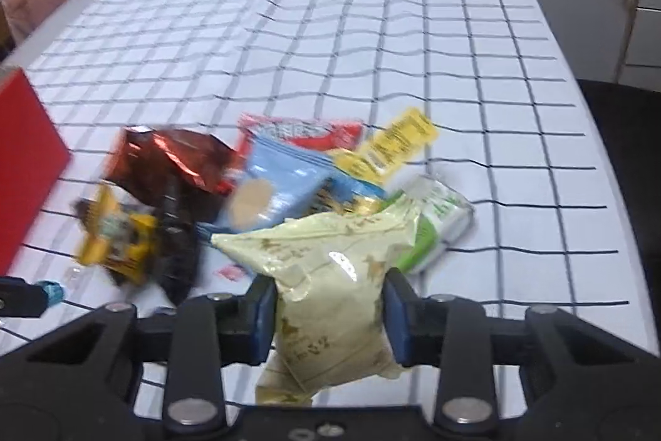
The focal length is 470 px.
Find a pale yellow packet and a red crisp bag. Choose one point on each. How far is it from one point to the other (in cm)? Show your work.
Pale yellow packet: at (329, 263), depth: about 13.4 cm
Red crisp bag: at (319, 135), depth: about 34.1 cm
Gap across the image: about 5.2 cm
Depth gap = 34.1 - 13.4 = 20.7 cm
Straight-line distance = sqrt(gap across the image^2 + depth gap^2) = sqrt(5.2^2 + 20.7^2) = 21.3 cm
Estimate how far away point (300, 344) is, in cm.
12.6
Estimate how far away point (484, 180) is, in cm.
32.2
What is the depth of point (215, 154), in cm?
32.9
